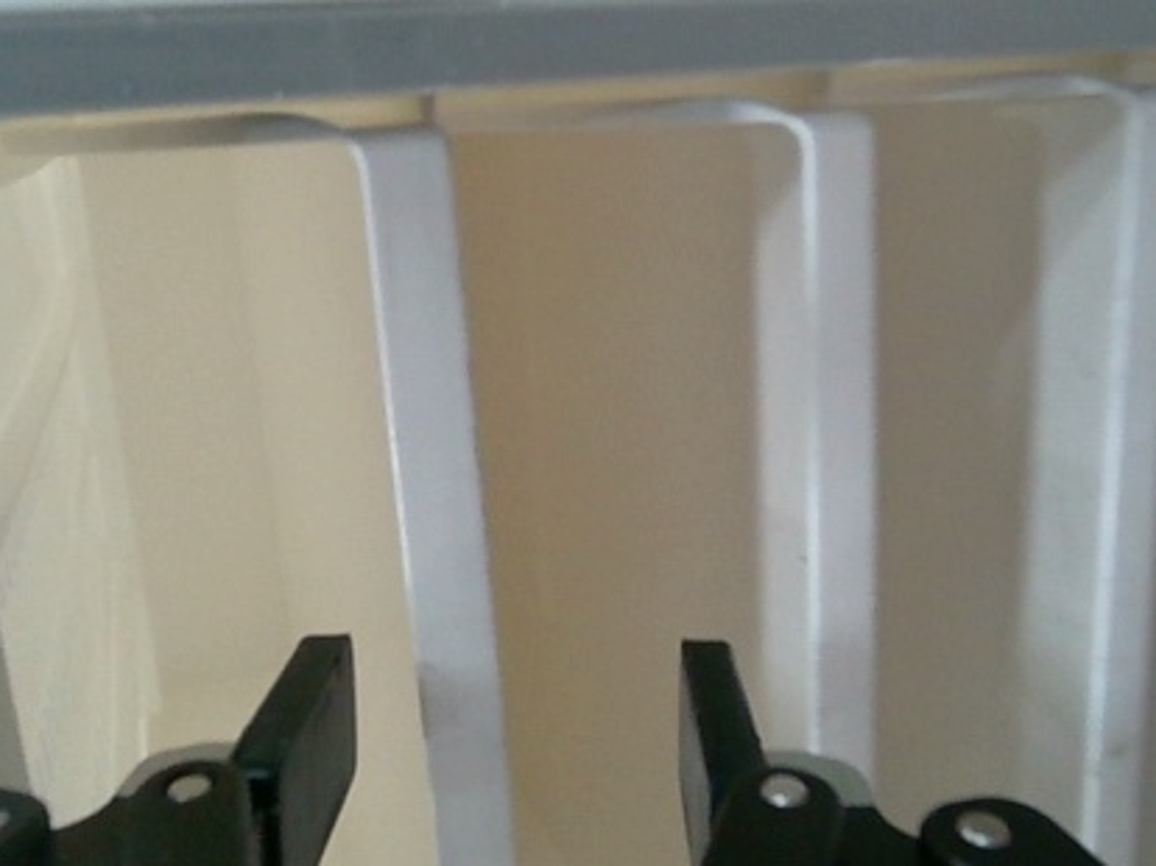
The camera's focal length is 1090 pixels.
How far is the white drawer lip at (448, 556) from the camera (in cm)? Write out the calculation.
Physical size ≈ 1.1 cm
Edge pixels: (407, 562), (487, 552)
Size in the image = sqrt((487 - 407)^2 + (562 - 552)^2) = 81 px
Distance = focal length * physical size / size in the image = 1090 * 1.1 / 81 = 14.8 cm
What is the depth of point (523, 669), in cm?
27.9
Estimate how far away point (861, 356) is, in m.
0.168
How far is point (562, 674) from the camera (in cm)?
26.7
